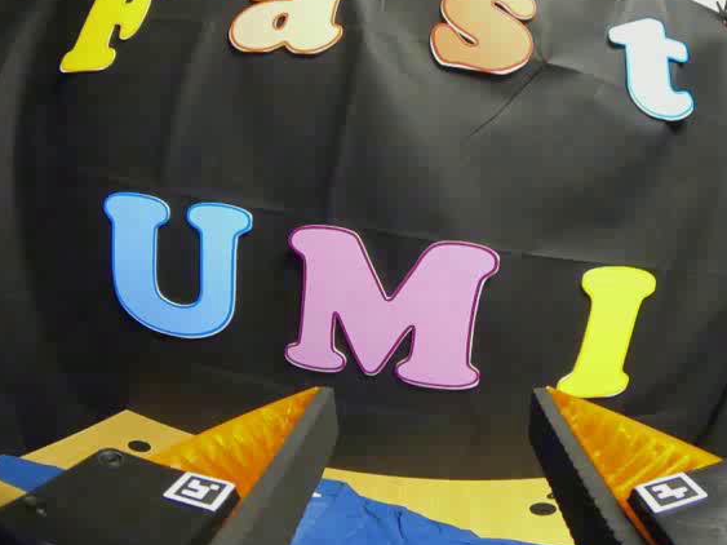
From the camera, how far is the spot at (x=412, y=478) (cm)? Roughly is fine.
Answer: 77 cm
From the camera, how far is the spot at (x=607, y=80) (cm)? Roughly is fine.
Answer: 63 cm
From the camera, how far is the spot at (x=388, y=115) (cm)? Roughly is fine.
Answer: 66 cm
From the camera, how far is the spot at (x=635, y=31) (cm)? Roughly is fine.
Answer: 62 cm
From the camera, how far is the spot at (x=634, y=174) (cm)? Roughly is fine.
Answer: 65 cm
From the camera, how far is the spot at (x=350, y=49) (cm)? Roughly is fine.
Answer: 65 cm
